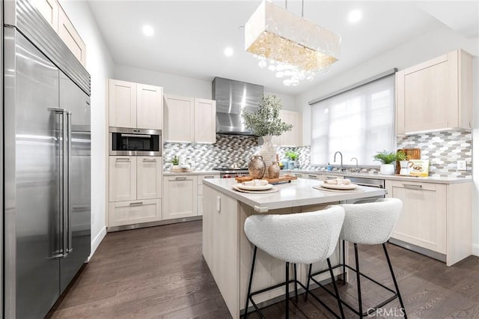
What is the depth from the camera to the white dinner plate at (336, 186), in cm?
142.5
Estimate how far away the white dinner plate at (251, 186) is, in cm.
130.7
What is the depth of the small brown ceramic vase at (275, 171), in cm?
185.0
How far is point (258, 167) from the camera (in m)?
1.766
